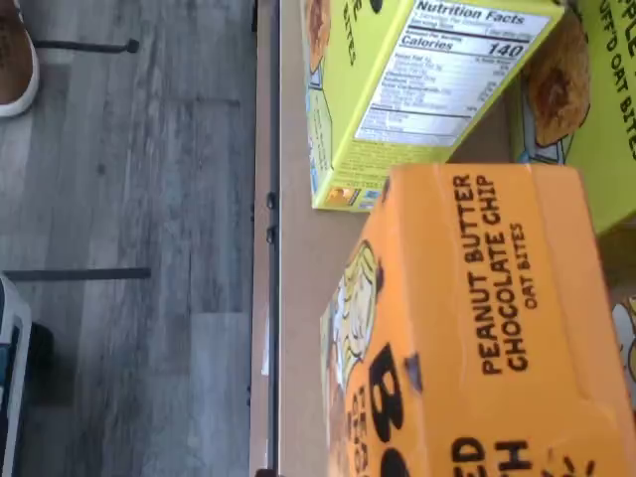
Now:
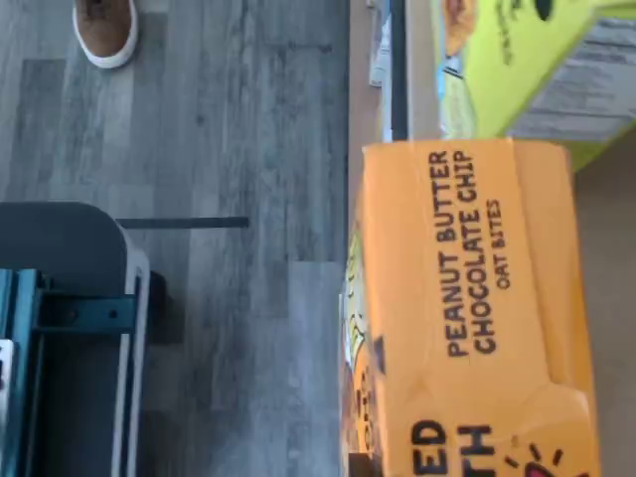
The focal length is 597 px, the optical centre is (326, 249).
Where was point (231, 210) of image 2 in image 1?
[131, 260]
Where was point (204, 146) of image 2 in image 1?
[104, 195]
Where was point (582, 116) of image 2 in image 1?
[424, 116]
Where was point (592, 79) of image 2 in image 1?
[424, 71]
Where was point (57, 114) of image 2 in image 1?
out of view
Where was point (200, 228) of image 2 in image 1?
[96, 279]
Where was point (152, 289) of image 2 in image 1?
[35, 342]
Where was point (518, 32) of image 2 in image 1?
[357, 30]
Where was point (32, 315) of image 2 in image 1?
out of view
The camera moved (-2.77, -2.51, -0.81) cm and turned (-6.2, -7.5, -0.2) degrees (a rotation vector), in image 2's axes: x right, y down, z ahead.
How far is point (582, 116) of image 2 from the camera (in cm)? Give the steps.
Match in image 1: (424, 116)
Lens distortion: small
Corrected for the turn = (424, 116) rotated by (6.2, 7.5, 0.2) degrees = (512, 41)
Parallax in y = 41 - 116 = -75 px
Pixels from centre = 41 - 249 = -208 px
Depth = (focal length * move down - pixels from centre * move ahead) / parallax = (597 * (-2.51) - (-208) * (-0.81)) / (-75) = (-1498.47 - 168.48) / (-75) = -1666.95 / (-75) = 22.2 cm
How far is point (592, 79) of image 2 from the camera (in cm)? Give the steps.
Match in image 1: (424, 71)
Lens distortion: small
Corrected for the turn = (424, 71) rotated by (6.2, 7.5, 0.2) degrees = (513, -9)
Parallax in y = -9 - 79 = -88 px
Pixels from centre = -9 - 249 = -258 px
Depth = (focal length * move down - pixels from centre * move ahead) / parallax = (597 * (-2.51) - (-258) * (-0.81)) / (-88) = (-1498.47 - 208.98) / (-88) = -1707.45 / (-88) = 19.4 cm
